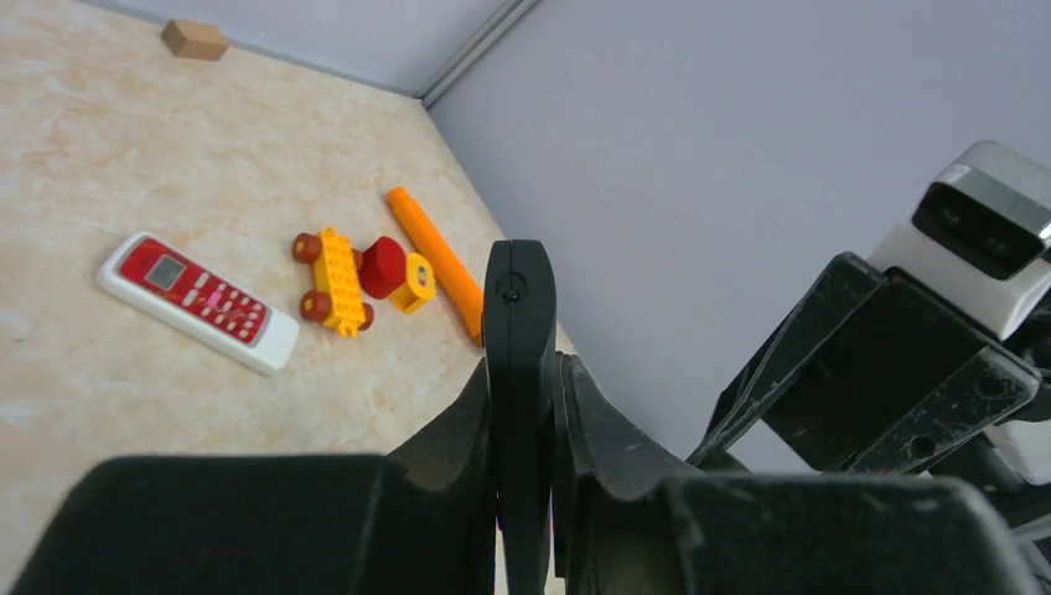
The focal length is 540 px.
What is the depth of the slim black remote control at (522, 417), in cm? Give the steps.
Physical span ≈ 1.3 cm
Opposite edges: (490, 417), (553, 417)
Span in the image = 553 − 490 = 63 px
Distance = focal length × physical span / span in the image = 540 × 1.3 / 63 = 11.1 cm
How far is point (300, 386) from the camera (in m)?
0.429
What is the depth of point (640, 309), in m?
0.868
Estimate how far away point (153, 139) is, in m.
0.443
